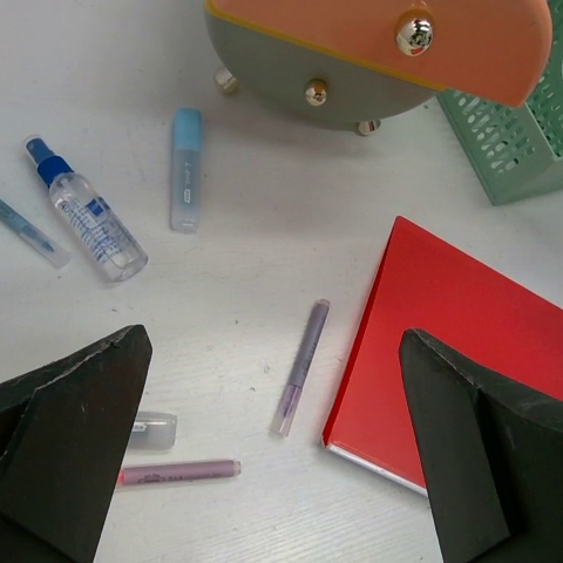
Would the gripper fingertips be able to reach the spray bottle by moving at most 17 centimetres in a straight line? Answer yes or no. no
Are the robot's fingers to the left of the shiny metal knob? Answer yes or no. yes
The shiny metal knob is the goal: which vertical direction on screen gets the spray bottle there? up
